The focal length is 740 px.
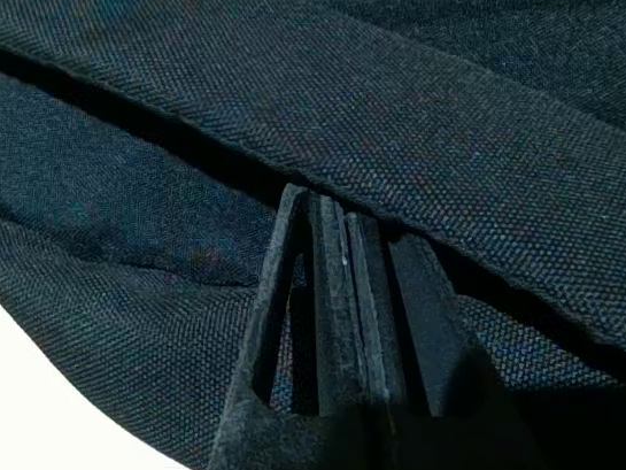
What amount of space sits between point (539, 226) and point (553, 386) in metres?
0.03

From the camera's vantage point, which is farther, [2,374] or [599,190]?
[2,374]

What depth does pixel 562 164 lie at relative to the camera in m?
0.11

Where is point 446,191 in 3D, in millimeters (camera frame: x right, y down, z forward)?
(18, -6, 103)

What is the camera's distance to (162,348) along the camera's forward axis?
0.12m

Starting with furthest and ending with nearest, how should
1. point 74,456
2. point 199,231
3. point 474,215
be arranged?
point 74,456
point 199,231
point 474,215

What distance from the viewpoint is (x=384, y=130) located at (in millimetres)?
110

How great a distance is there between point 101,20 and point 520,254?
8.1cm

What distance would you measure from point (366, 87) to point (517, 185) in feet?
0.09

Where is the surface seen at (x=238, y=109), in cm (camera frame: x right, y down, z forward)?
(-1.1, -1.9, 11.3)

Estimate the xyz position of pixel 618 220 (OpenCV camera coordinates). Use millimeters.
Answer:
(41, -2, 101)

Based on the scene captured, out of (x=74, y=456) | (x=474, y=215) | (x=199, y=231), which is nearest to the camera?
(x=474, y=215)

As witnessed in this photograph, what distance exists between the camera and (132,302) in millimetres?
125

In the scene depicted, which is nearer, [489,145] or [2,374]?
[489,145]

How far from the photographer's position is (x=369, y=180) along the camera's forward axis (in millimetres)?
105

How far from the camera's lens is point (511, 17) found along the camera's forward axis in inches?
5.90

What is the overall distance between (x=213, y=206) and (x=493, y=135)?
5.3 cm

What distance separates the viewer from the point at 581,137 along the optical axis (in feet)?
0.36

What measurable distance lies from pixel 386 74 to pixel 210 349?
5.2 centimetres

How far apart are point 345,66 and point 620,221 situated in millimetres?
47

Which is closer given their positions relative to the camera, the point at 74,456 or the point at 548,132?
the point at 548,132

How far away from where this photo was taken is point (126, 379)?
121 millimetres

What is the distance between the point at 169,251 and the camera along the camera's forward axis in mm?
133
